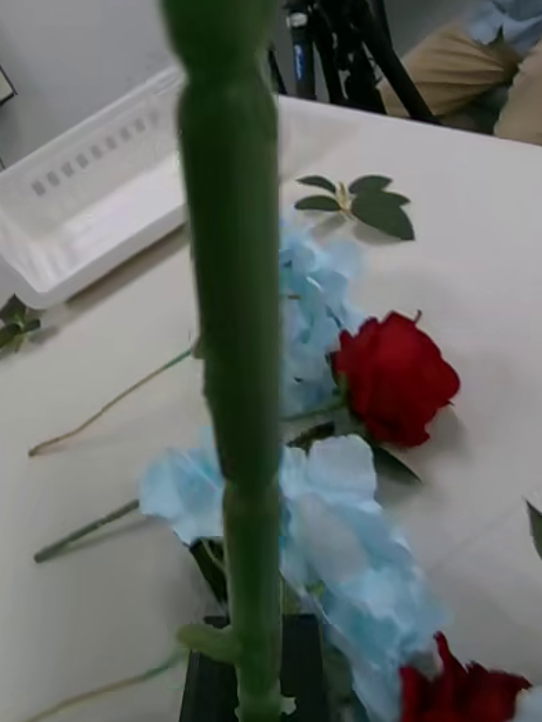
depth gap the surface at [127, 80] vs the surface at [386, 301] ... 1.64 metres
the surface at [71, 57] range from camera ... 1.94 metres
camera range to the surface at [184, 465] ... 0.27 metres
true distance the surface at [517, 57] to the surface at [184, 465] ... 1.51 metres
the surface at [82, 109] distance from lens ... 2.04 metres
